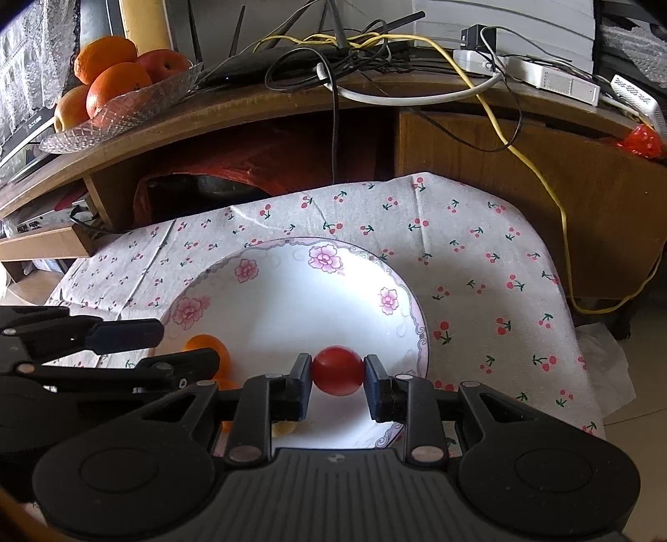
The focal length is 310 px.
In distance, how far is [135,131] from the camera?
0.250m

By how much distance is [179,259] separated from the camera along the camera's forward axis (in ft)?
0.975

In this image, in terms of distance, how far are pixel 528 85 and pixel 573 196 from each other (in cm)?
16.6

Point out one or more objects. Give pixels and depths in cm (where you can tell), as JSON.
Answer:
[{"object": "cherry-print cloth", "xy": [479, 259], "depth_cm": 23.8}, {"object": "flowered plate", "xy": [399, 287], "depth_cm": 19.3}, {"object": "wooden table", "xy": [291, 99], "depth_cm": 24.1}, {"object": "glass dish", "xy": [124, 104]}, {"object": "red apple", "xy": [165, 62], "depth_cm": 26.4}, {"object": "small red fruit", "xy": [337, 370], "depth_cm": 13.2}]

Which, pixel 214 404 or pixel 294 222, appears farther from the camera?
pixel 294 222

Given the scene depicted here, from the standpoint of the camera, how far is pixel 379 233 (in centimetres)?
27.4

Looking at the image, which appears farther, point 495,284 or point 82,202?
point 82,202

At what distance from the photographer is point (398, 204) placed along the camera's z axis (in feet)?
0.903

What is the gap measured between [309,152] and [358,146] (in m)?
0.097

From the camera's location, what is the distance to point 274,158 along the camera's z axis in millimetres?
352

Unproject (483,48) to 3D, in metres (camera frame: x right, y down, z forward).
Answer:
(0.190, -0.310, 0.276)

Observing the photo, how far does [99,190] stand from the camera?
325 millimetres

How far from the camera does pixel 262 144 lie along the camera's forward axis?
1.176ft

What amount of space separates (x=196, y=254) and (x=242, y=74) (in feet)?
0.772

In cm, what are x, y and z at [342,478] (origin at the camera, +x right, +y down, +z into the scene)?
(0.1, 3.5, 5.0)

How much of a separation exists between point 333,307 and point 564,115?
11.94 inches

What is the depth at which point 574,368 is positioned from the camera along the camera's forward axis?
16.1cm

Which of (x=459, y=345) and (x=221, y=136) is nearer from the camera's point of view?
(x=459, y=345)
